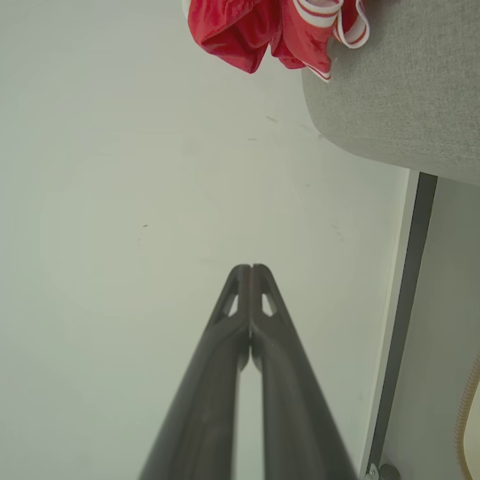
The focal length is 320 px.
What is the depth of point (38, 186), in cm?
55.9
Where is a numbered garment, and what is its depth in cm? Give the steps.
Pixel: (226, 32)
Opposite edges: (195, 40), (367, 40)
Span in the image = 367 - 195 = 172 px
True span ≈ 11.7 cm
Depth = focal length · true span / span in the image = 320 · 11.7 / 172 = 21.8 cm
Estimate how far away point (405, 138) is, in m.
0.24
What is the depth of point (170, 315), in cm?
71.1
